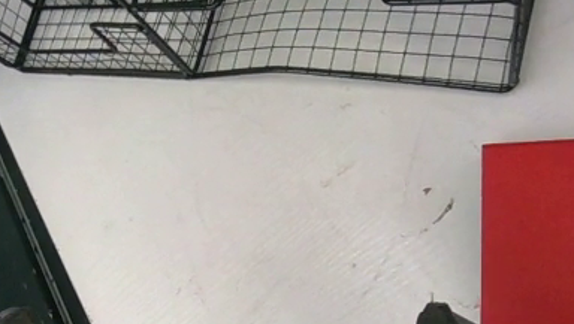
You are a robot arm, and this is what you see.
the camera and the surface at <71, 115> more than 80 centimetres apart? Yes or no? No.
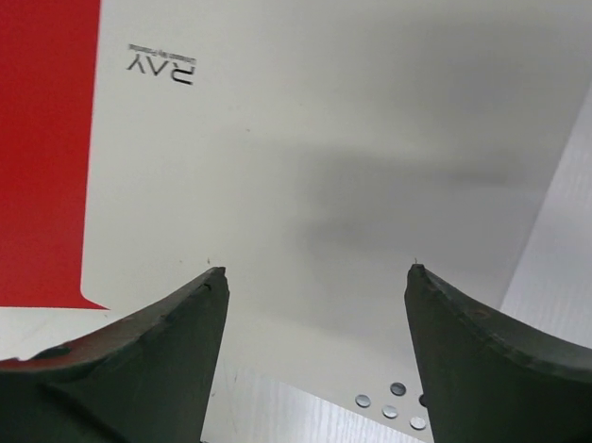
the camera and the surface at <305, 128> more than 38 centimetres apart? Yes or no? No.
